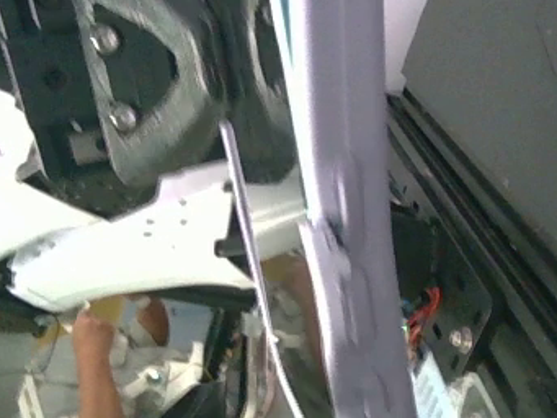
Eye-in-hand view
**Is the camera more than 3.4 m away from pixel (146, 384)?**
no

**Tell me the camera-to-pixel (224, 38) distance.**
0.131 m

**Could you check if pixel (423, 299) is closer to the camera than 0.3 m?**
no

